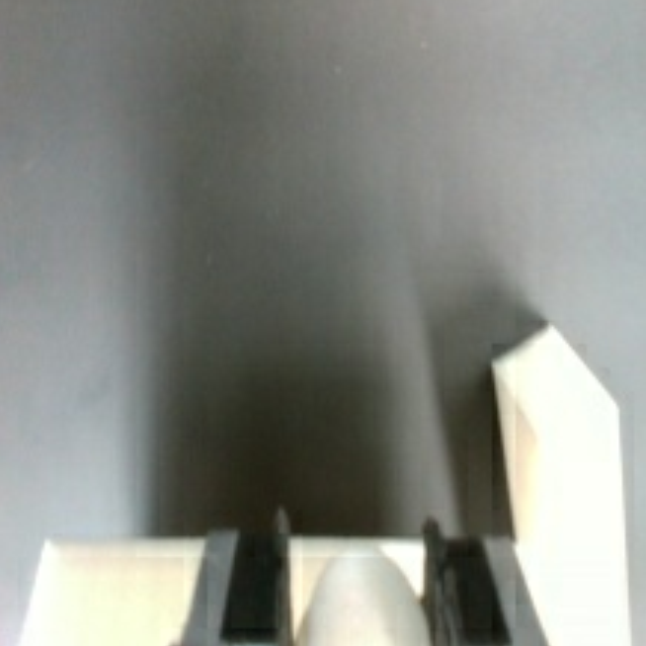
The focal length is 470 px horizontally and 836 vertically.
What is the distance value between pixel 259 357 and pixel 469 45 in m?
0.08

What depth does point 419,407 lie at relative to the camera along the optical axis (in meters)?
0.15

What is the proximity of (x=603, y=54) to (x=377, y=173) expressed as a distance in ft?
0.23

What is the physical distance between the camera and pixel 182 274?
135 mm

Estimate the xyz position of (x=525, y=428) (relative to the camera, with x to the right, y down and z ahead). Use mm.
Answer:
(60, 17, 137)

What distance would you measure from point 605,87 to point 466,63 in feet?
0.14

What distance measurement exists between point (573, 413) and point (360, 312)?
6.2 centimetres

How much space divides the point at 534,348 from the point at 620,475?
5.3 cm

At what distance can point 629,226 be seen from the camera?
0.489ft

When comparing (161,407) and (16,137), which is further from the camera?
(161,407)

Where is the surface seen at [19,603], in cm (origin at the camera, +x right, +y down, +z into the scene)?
(-9.7, 5.1, 15.2)

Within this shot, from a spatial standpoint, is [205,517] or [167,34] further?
[205,517]

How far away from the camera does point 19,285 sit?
0.428 feet

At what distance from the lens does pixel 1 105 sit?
12.0 centimetres

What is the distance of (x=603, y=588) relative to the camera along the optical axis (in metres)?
0.14

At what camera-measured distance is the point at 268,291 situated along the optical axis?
139mm

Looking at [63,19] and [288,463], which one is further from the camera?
[288,463]

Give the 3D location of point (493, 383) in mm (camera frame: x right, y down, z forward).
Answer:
(57, 11, 156)

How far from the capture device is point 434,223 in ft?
0.46

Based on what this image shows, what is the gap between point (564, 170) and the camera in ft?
0.47

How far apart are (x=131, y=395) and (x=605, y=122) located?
0.15m
